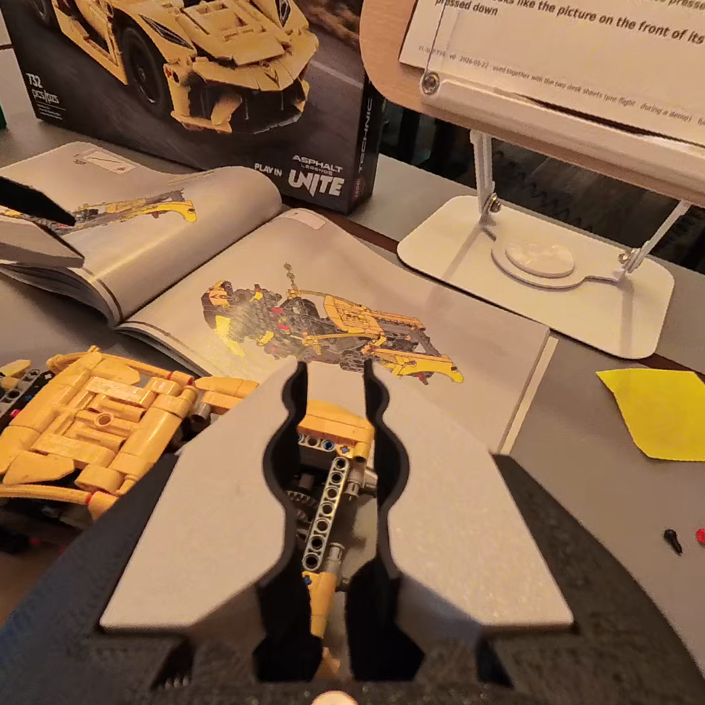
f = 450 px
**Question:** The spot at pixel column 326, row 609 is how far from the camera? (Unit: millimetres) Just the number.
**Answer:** 151

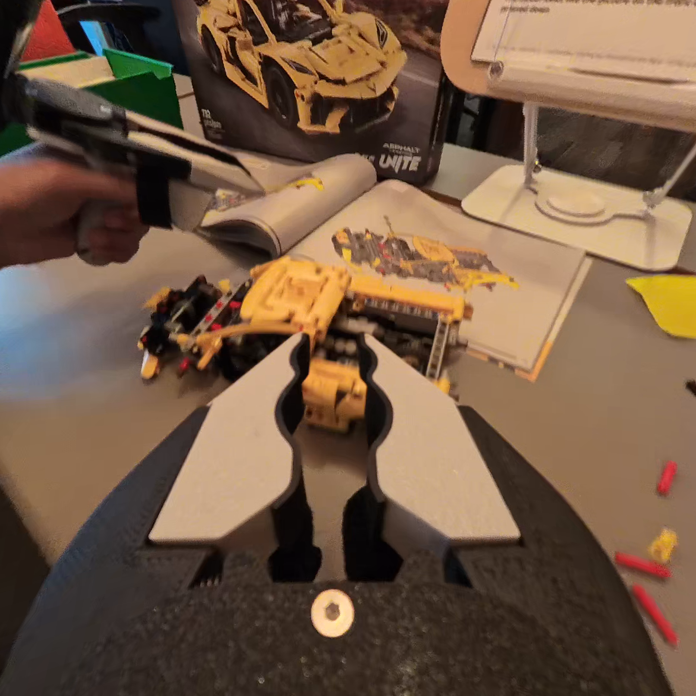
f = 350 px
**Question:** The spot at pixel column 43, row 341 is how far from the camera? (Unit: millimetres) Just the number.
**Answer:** 299

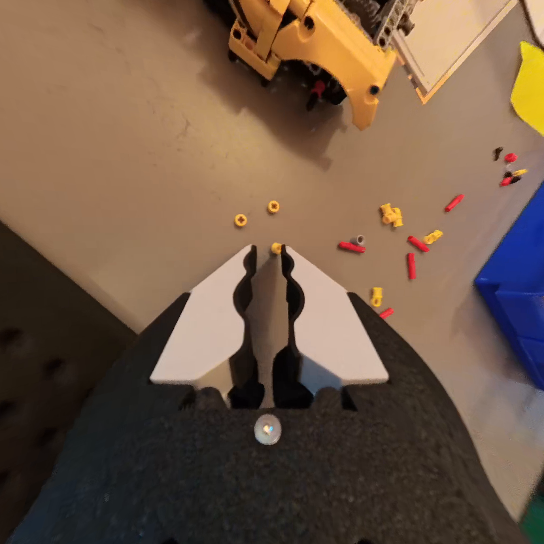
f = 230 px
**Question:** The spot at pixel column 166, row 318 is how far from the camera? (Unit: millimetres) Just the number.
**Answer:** 83

